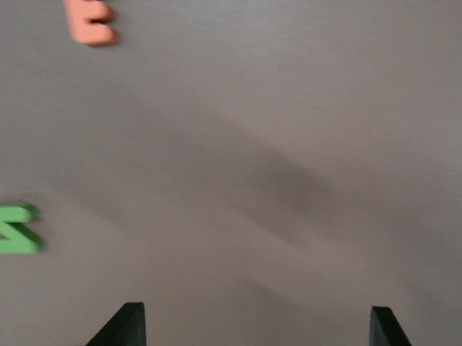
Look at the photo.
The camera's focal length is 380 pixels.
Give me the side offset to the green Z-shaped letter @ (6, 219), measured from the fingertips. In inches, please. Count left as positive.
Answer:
+6.1
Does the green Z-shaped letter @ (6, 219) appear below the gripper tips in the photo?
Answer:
no
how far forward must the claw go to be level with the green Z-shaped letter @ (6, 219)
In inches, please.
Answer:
2.6
